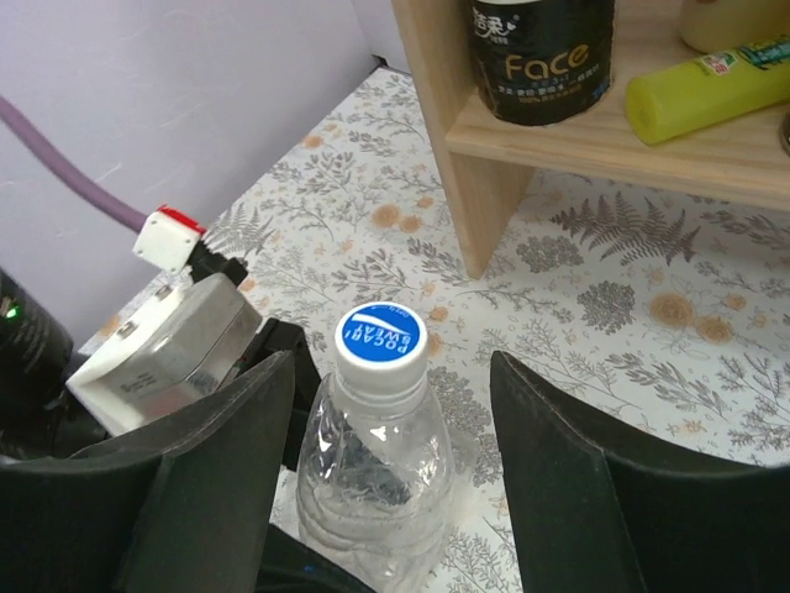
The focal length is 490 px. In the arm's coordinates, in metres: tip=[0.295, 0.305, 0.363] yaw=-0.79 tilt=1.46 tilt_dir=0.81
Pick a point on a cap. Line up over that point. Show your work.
Cap: pixel (379, 336)
Spot straight below the gripper: (390, 364)
Offset right in the picture ≈ -0.003 m
Offset up in the picture ≈ 0.008 m
Picture right, in the arm's axes = (cos(yaw), sin(yaw)) = (cos(-0.79), sin(-0.79)) = (0.704, -0.710)
Picture up, in the arm's axes = (-sin(yaw), cos(yaw)) = (0.710, 0.704)
Move = offset right · picture right + offset up · picture up = -0.003 · (0.704, -0.710) + 0.008 · (0.710, 0.704) = (0.004, 0.008) m
New position = tip + move = (0.295, 0.305) + (0.004, 0.008) = (0.299, 0.313) m
Distance to move = √(0.004² + 0.008²) = 0.009 m
Lined up before moving (within 0.02 m)? 0.009 < 0.02, so yes
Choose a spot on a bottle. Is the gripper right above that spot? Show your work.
Bottle: pixel (377, 463)
Spot straight below the gripper: (390, 364)
Offset right in the picture ≈ -0.016 m
Offset up in the picture ≈ -0.019 m
Picture right, in the arm's axes = (cos(yaw), sin(yaw)) = (cos(-0.79), sin(-0.79)) = (0.704, -0.710)
Picture up, in the arm's axes = (-sin(yaw), cos(yaw)) = (0.710, 0.704)
Move = offset right · picture right + offset up · picture up = -0.016 · (0.704, -0.710) + (-0.019) · (0.710, 0.704) = (-0.025, -0.002) m
New position = tip + move = (0.295, 0.305) + (-0.025, -0.002) = (0.270, 0.303) m
Distance to move = √((-0.025)² + (-0.002)²) = 0.025 m
Lined up (within 0.02 m)? 0.025 ≥ 0.02, so no
